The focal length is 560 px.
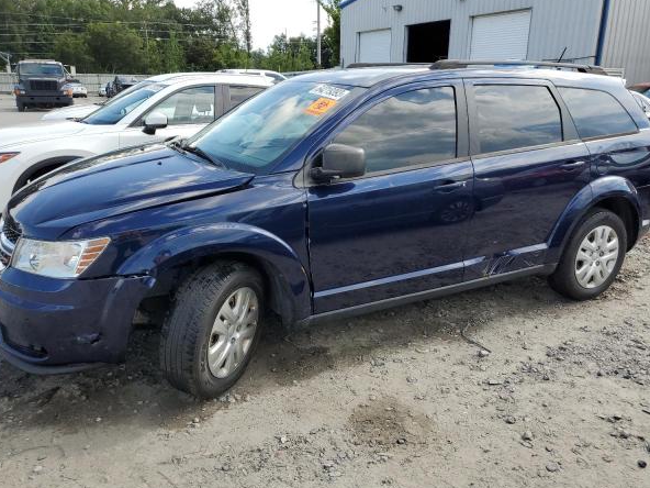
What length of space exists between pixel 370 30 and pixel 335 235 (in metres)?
23.1

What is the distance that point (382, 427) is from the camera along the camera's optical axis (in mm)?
2884

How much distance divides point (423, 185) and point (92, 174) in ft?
6.41

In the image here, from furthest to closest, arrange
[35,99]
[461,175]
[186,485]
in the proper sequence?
[35,99] → [461,175] → [186,485]

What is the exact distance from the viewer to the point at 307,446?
8.96 feet

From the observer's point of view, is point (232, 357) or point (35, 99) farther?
point (35, 99)

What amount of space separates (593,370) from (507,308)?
0.96 meters

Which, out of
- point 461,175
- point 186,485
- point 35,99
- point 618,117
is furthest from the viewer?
point 35,99

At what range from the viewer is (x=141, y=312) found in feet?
9.80

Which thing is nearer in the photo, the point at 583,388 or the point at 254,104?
the point at 583,388

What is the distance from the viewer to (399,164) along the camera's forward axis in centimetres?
340

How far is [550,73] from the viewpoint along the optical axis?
4152 mm

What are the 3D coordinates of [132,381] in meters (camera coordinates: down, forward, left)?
(0.79, 3.19, 1.10)

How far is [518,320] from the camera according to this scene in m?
4.15

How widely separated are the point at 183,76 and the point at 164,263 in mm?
4605

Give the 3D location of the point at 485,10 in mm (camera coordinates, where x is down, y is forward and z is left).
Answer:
(-7701, 18380, -5307)

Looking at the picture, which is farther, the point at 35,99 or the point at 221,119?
the point at 35,99

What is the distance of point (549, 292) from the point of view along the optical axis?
4.63 metres

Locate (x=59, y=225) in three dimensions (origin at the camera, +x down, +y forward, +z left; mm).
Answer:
(-88, 2681, 1284)

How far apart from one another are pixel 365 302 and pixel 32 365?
184 centimetres

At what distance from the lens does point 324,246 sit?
3180 mm

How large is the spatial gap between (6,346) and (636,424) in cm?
329

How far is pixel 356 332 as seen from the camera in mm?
3892
